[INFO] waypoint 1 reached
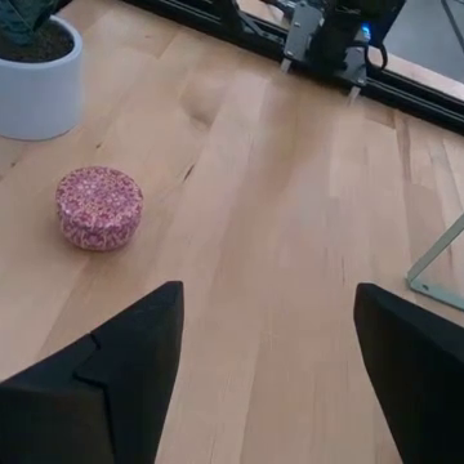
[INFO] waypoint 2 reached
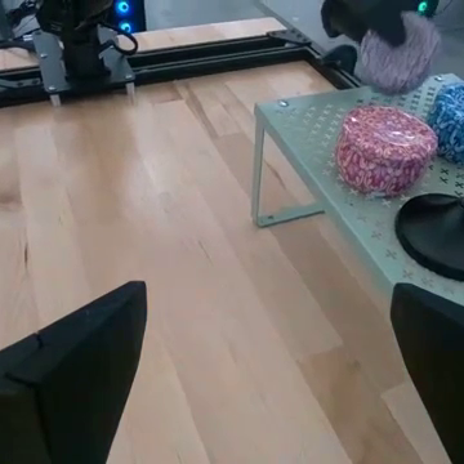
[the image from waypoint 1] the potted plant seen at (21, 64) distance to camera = 31.8 cm.
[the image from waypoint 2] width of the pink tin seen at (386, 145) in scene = 5.8 cm.
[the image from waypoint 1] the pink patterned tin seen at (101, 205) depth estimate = 30.1 cm.
